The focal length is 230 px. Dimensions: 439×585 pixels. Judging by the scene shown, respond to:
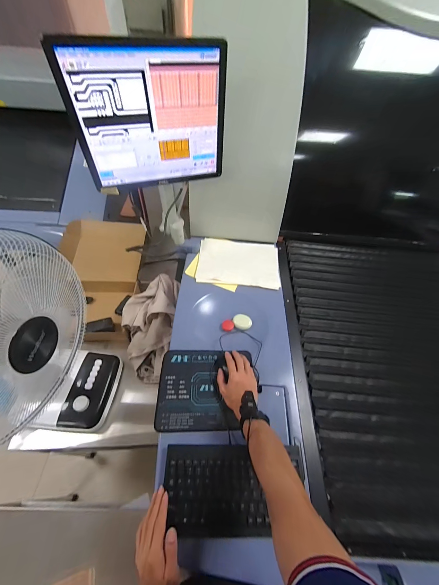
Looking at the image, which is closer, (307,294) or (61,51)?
(61,51)

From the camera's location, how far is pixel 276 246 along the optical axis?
38.91 inches

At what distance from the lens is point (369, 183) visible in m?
1.301

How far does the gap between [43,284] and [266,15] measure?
3.074 ft

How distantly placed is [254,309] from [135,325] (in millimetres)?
469

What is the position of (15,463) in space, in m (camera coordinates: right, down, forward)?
(-1.037, 0.871, 1.195)

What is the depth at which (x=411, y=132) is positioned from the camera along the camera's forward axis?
1.092 m

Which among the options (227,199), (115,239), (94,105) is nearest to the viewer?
(94,105)

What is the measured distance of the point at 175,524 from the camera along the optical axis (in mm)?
447

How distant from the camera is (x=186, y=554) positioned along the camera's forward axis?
1.404 feet

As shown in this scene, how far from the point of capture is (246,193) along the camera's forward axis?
35.51 inches

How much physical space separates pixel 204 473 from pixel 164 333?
1.604 feet

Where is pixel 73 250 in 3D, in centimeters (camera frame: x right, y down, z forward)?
(-70.9, -20.6, 114.1)

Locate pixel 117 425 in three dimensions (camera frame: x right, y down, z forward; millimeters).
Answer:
(-348, 455, 803)

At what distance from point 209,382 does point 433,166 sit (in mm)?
1356

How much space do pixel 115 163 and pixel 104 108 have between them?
0.117 metres

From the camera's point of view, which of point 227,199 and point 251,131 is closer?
point 251,131

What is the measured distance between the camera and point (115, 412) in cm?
82.6

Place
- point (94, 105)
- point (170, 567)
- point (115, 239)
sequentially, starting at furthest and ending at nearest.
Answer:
1. point (115, 239)
2. point (94, 105)
3. point (170, 567)

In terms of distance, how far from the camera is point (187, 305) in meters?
0.774

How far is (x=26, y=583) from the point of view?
616 mm

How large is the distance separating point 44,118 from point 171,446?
7.314ft

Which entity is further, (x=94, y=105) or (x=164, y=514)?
(x=94, y=105)
